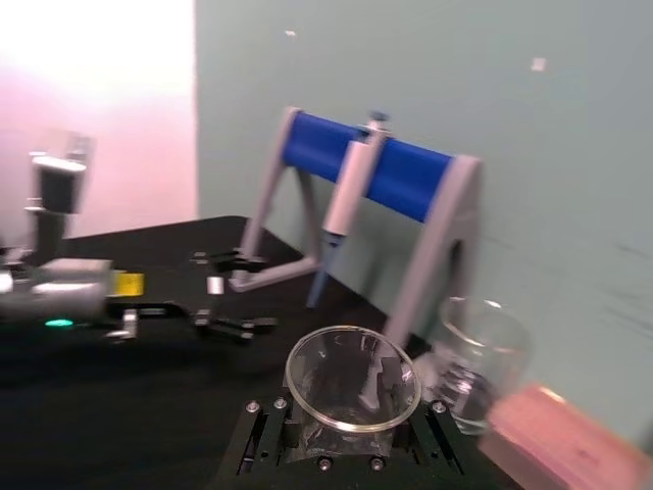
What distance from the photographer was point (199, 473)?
344mm

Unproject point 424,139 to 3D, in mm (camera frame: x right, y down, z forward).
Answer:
(126, -133, 502)

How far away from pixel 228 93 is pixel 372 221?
0.491m

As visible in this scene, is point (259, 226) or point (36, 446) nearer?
point (36, 446)

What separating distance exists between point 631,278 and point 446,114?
25.3 centimetres

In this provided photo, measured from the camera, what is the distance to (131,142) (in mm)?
963

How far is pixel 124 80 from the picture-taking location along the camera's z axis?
35.45 inches

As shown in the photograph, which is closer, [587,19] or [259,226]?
[587,19]

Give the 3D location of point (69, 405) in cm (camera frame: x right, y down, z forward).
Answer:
(-24.8, 15.7, 38.8)

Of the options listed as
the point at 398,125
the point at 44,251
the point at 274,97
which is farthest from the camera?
the point at 274,97

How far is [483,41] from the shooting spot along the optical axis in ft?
1.380

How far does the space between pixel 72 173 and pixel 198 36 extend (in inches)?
32.54

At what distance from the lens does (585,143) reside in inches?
14.40

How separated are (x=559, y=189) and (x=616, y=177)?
0.048m

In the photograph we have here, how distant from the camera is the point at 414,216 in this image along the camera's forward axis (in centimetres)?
40.3

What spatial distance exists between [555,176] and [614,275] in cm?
10.7

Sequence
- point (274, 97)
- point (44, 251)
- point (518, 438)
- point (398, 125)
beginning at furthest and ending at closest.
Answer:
point (274, 97) > point (398, 125) > point (518, 438) > point (44, 251)

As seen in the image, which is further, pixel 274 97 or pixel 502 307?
pixel 274 97

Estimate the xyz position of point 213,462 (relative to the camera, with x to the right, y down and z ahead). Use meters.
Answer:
(-0.098, 0.194, 0.355)

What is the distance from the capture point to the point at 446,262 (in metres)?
0.505

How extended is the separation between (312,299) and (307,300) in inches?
5.41

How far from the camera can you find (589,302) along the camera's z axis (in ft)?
1.275

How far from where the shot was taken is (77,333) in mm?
482
